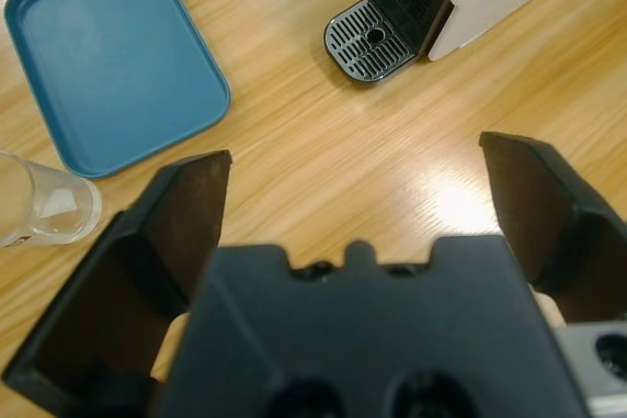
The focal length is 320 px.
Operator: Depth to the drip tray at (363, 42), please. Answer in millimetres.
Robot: 345 mm
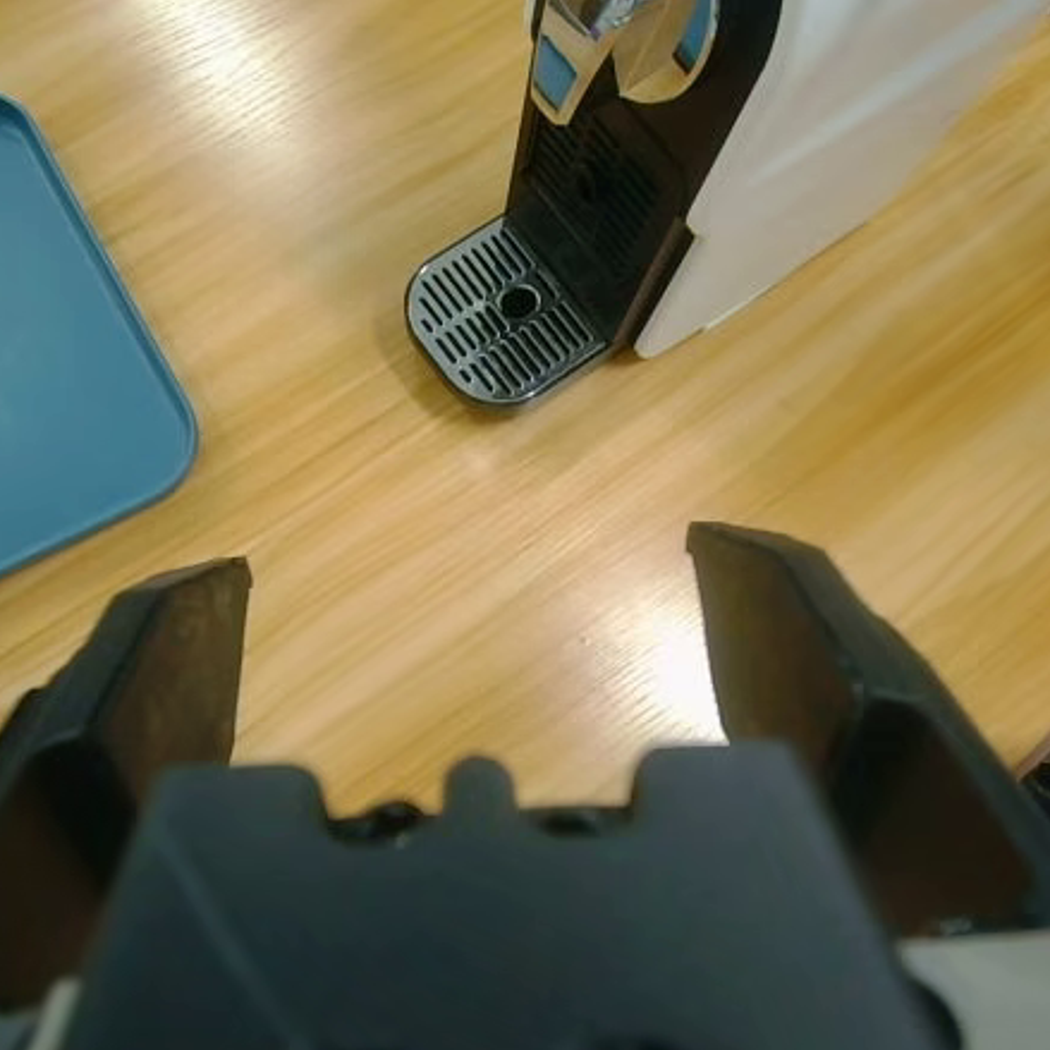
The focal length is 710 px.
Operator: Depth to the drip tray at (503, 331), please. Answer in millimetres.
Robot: 339 mm
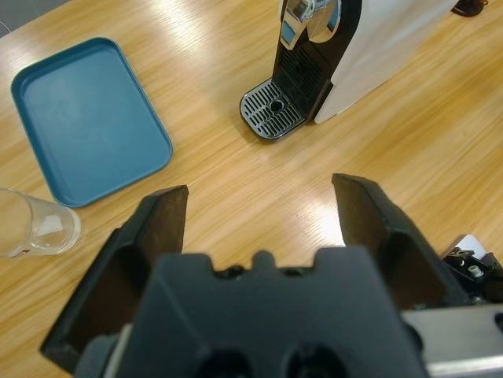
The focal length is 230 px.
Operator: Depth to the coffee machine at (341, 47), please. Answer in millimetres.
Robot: 217 mm
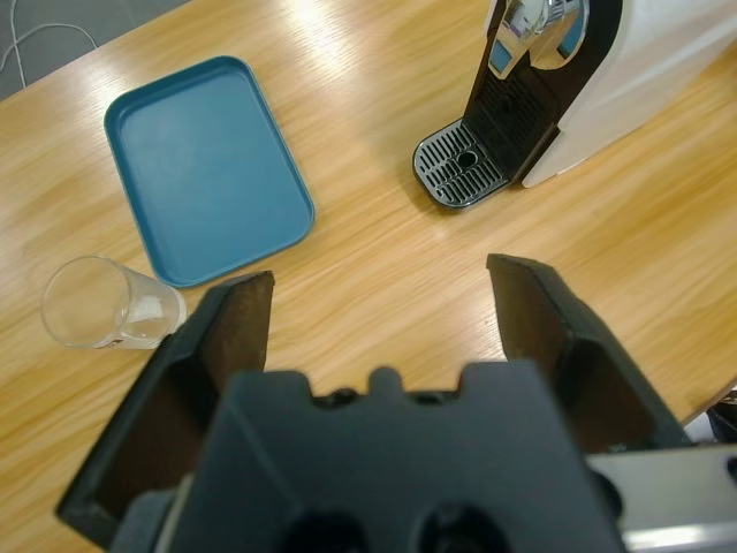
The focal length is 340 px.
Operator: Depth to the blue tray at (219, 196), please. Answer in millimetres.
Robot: 360 mm
